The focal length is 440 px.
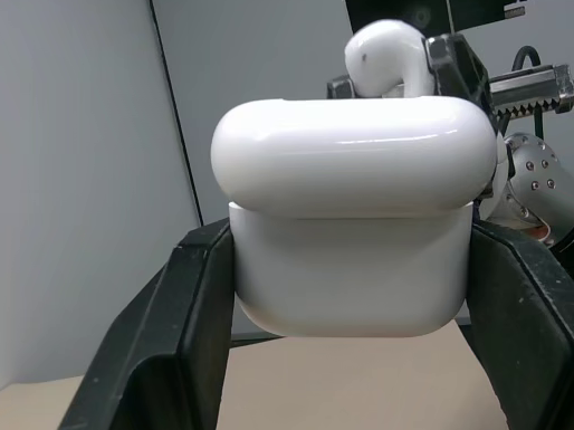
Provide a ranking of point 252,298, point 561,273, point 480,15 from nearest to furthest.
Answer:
point 561,273, point 252,298, point 480,15

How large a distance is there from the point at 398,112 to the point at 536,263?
0.111 ft

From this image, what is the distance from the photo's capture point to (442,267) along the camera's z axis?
0.08 meters

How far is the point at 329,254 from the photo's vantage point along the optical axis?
0.291ft

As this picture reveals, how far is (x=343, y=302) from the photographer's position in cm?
9.1

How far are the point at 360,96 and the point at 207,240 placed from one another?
0.304 ft

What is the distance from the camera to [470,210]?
0.276 ft

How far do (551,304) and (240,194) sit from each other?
0.171 feet

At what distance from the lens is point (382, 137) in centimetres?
7.1

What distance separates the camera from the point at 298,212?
0.08m

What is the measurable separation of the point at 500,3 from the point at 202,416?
20.6cm

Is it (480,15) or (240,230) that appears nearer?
(240,230)

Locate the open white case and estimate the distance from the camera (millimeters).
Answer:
(352, 233), 87 millimeters

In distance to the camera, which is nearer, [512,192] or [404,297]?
[404,297]

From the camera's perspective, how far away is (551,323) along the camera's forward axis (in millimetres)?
61

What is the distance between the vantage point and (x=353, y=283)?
9.0 cm

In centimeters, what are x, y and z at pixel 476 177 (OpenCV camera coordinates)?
(3.2, -0.6, 7.4)

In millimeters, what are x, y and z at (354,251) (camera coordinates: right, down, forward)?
(14, 7, 88)
